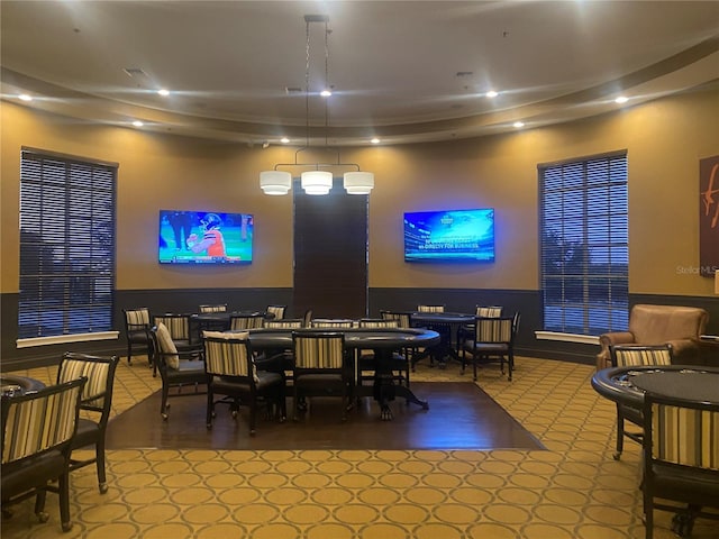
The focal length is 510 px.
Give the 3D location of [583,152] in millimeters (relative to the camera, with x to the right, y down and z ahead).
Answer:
(3599, -1885, 8211)

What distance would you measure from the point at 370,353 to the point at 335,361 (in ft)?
6.11

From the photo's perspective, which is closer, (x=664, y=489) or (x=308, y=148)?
(x=664, y=489)

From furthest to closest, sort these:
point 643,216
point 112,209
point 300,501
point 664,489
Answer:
point 112,209 → point 643,216 → point 300,501 → point 664,489

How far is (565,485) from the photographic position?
11.4ft

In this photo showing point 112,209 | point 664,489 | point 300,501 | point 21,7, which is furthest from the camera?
point 112,209

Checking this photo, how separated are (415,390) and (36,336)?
19.2ft

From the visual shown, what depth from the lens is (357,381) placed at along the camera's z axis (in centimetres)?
554

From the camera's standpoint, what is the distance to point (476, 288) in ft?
30.8

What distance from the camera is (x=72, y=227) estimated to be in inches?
327

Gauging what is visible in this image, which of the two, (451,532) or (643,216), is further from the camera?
(643,216)

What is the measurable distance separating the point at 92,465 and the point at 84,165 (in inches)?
243

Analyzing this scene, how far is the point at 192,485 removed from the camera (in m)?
3.46

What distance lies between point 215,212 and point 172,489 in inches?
269

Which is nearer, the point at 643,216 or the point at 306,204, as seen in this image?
the point at 643,216

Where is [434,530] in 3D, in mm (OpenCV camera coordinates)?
(417, 1457, 2852)

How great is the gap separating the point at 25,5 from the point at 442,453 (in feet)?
19.5

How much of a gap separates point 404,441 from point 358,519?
1.46 m

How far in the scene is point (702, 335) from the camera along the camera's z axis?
6285 millimetres

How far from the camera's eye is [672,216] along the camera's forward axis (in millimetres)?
7055

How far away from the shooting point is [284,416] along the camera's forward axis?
5039 millimetres

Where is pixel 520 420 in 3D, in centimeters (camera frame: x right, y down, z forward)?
(158, 148, 501)

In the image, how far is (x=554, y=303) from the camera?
28.5 feet
